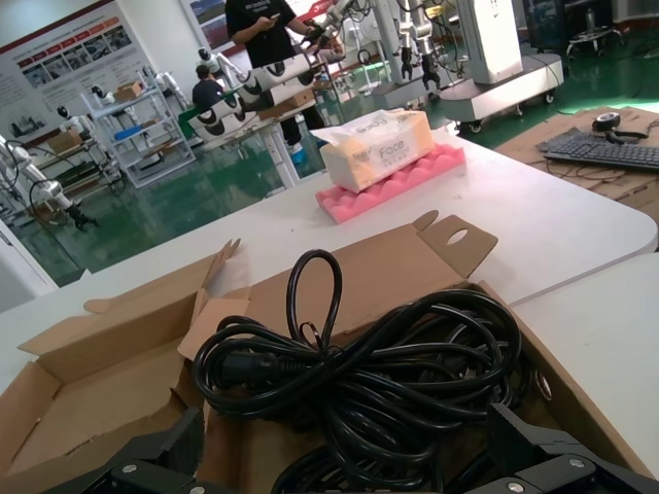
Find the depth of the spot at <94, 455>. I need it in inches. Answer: 13.9 in
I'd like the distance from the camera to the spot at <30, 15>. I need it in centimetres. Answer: 576.8 cm
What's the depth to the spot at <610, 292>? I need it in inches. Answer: 12.8 in
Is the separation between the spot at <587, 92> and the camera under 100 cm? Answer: no
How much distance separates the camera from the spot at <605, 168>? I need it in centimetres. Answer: 118.3 cm
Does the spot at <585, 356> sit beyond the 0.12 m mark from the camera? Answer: yes
